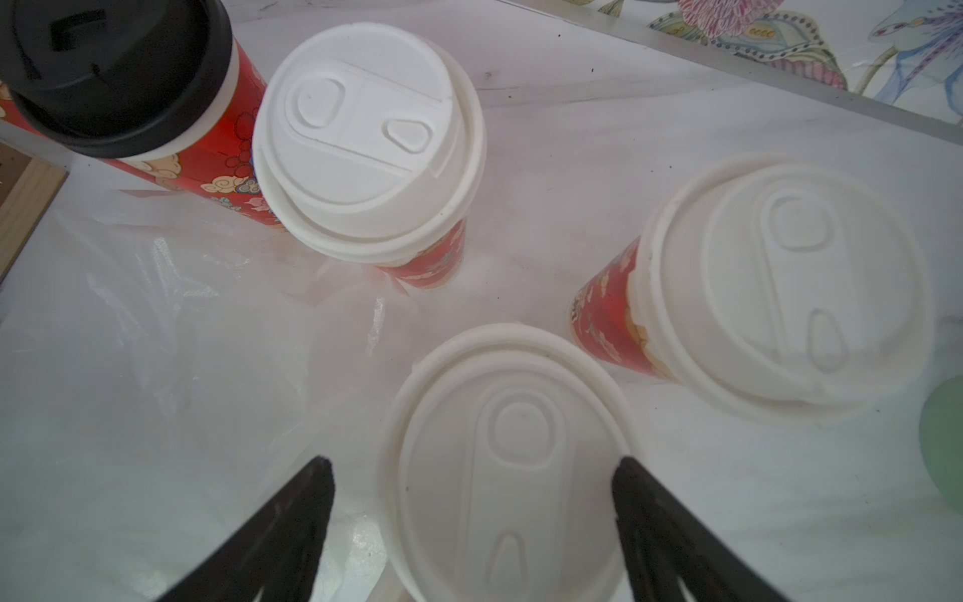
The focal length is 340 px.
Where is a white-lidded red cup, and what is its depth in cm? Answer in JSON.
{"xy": [369, 130], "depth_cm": 11.7}
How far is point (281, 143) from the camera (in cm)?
12.0
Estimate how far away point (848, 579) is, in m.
0.247
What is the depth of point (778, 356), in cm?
10.1
